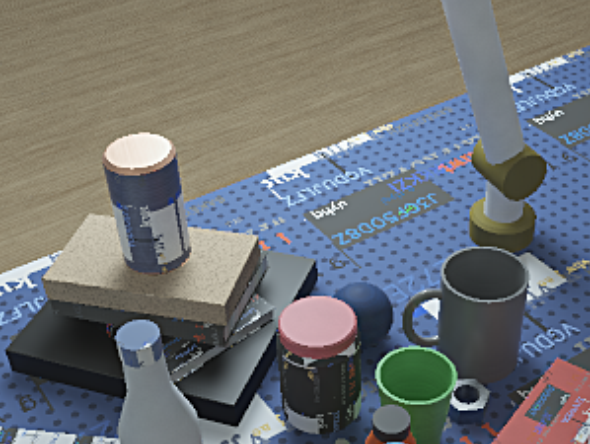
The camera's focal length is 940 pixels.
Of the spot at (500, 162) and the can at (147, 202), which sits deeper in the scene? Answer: the spot at (500, 162)
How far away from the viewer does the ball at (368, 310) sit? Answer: 0.912m
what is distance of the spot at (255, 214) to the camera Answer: 1.149m
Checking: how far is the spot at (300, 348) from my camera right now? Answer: 0.800m
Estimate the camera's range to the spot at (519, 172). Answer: 1.001m
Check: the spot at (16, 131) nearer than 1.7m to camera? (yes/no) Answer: no
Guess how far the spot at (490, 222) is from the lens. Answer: 1.055m
